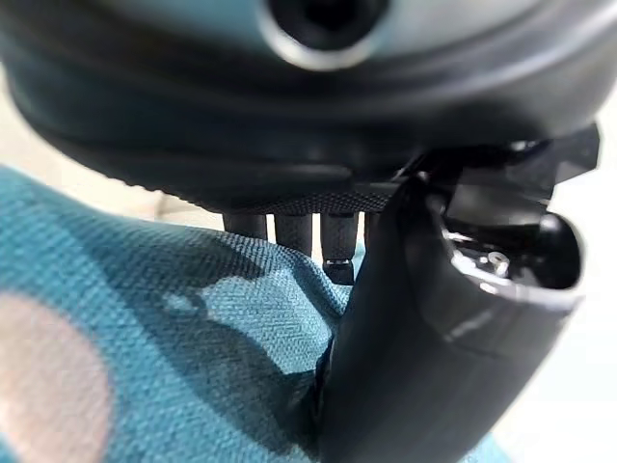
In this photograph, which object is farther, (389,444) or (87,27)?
(389,444)

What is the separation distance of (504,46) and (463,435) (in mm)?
80

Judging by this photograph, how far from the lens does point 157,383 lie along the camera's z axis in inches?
2.84

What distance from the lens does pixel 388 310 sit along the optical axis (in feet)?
0.220

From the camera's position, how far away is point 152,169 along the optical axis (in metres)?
0.063

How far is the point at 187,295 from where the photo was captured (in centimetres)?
8.8

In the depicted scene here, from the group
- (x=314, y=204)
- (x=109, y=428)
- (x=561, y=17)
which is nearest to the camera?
(x=561, y=17)

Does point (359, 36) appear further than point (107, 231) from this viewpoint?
No

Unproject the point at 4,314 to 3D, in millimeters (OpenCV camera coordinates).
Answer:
(-62, 14, 56)

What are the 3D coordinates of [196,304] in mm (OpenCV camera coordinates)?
(-38, 19, 89)

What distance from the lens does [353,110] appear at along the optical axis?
50mm

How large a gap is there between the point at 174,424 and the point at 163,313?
29 millimetres

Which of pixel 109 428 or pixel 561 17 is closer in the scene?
pixel 561 17

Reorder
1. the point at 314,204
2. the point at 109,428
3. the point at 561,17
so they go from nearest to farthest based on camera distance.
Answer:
the point at 561,17 → the point at 109,428 → the point at 314,204

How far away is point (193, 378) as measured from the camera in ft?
0.261

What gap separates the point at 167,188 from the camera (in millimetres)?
71

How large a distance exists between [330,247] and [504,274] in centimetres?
8.2

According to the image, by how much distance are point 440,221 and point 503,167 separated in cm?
1.8

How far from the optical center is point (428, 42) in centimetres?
4.3

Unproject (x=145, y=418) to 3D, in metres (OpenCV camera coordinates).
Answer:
(-0.040, 0.039, 0.065)

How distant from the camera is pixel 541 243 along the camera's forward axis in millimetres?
64

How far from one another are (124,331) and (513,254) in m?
0.094

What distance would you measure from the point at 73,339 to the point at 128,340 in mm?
12
